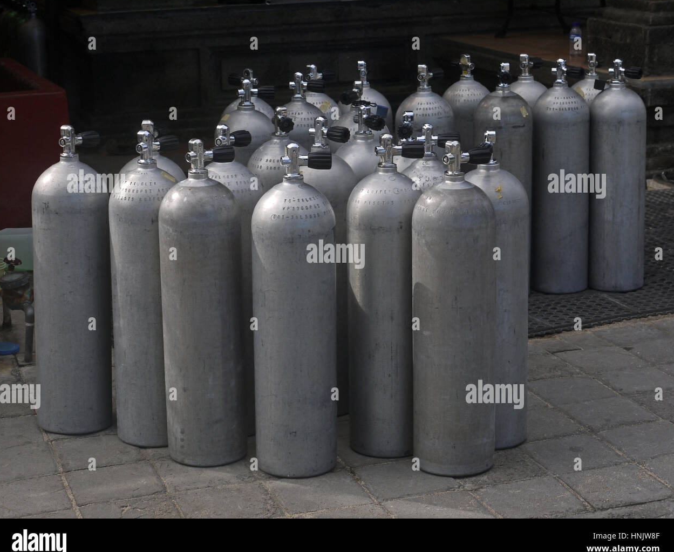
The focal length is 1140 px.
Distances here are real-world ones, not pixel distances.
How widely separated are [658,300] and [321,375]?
2735 mm

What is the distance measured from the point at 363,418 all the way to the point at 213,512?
27.9 inches

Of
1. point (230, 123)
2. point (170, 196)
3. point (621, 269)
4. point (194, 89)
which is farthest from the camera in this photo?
point (194, 89)

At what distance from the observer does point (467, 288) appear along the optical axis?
3.95 m

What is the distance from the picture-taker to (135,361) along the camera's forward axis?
169 inches

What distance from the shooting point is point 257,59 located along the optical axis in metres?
10.5

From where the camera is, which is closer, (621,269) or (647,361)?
(647,361)

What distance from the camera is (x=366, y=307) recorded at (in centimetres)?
418

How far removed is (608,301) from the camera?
20.2 feet

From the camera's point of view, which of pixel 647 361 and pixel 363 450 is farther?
pixel 647 361

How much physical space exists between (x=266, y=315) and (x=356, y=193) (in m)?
0.56

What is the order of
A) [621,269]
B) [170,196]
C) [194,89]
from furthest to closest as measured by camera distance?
[194,89] > [621,269] > [170,196]

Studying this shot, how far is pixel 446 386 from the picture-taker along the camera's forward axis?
403 cm

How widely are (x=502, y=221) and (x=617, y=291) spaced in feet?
7.32

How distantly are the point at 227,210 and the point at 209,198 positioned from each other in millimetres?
80

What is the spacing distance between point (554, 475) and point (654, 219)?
3815 mm

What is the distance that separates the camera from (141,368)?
14.1 ft

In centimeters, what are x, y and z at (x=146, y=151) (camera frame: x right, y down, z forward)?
(-70, -46, 421)

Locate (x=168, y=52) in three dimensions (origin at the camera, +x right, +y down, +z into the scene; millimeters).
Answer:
(-1503, -1988, 10185)

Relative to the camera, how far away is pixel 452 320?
13.0 ft

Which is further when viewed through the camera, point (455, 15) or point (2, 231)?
point (455, 15)

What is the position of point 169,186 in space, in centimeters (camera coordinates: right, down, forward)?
(-61, -33, 420)

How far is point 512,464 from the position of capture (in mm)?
4252
